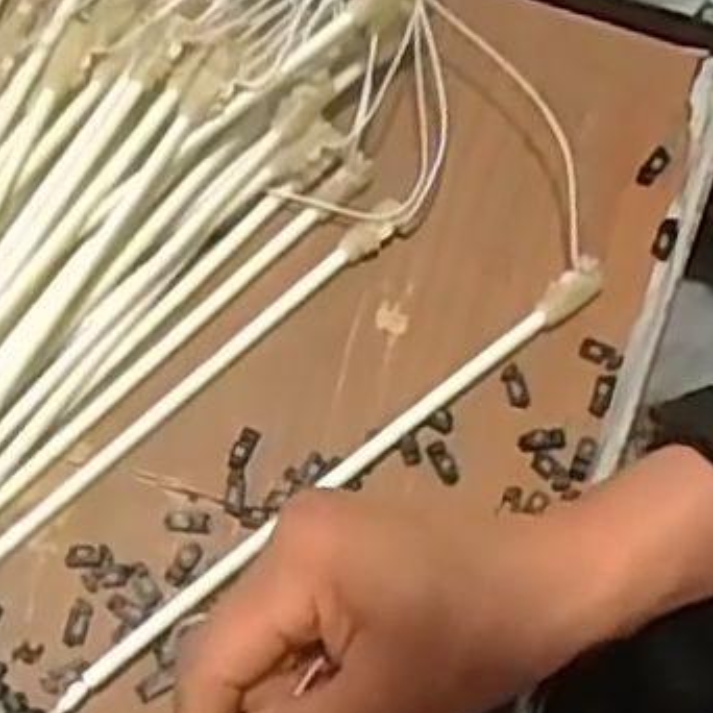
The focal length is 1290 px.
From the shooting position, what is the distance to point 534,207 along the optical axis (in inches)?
19.16

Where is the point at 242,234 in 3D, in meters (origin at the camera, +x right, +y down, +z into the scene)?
(-0.041, -0.043, 0.465)

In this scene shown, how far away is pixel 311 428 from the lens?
17.22 inches

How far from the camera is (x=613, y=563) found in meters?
0.33

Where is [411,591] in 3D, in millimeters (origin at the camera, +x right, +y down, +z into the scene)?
(14, 59, 321)

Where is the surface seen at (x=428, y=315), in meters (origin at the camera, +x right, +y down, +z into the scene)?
(0.025, -0.014, 0.457)

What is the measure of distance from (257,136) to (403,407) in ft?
0.35

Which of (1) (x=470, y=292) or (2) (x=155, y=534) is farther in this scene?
(1) (x=470, y=292)

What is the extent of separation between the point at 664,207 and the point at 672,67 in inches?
2.38

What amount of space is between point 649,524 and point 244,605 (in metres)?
0.11

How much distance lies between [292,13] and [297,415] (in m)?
0.14

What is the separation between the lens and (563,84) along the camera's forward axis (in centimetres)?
49.6

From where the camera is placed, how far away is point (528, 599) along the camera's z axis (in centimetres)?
32.4

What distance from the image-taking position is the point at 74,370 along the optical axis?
0.44m

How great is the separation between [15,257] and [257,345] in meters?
0.09

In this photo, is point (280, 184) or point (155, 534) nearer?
point (155, 534)

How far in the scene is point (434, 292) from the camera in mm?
461

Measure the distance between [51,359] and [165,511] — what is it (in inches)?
2.60

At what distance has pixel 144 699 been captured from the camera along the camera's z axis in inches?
15.68

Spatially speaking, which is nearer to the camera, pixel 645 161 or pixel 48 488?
pixel 48 488

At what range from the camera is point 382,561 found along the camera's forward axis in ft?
1.06
